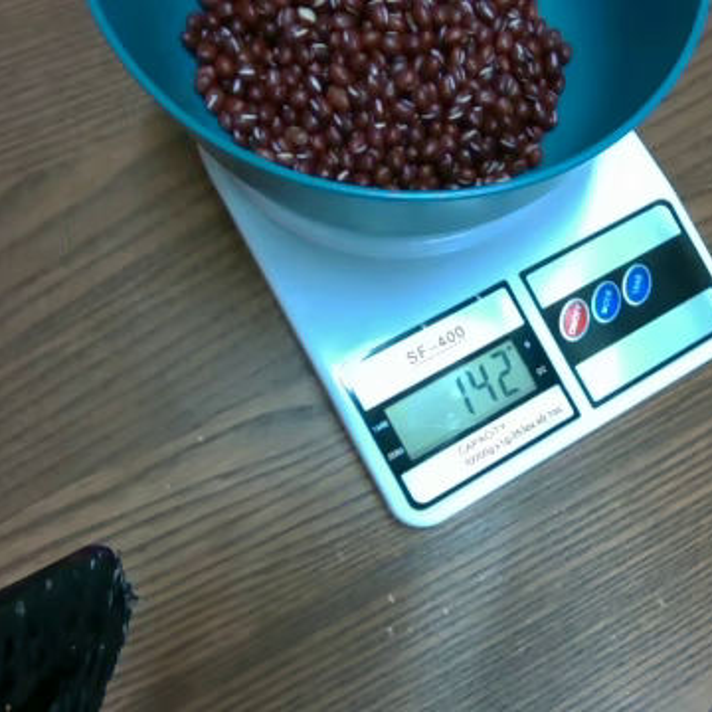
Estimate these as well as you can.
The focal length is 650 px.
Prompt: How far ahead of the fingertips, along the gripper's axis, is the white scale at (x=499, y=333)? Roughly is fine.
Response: It's 14 centimeters.

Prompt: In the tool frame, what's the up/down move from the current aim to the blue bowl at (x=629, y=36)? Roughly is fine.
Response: It's 7 centimeters up.

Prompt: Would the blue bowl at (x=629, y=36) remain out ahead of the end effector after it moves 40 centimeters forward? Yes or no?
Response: no

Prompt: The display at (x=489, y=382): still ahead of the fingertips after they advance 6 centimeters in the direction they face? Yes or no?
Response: yes

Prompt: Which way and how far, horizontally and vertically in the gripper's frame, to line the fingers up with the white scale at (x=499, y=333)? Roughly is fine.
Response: It's 2 centimeters to the right and 2 centimeters down in the gripper's frame.

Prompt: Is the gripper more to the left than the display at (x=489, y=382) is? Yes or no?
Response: yes

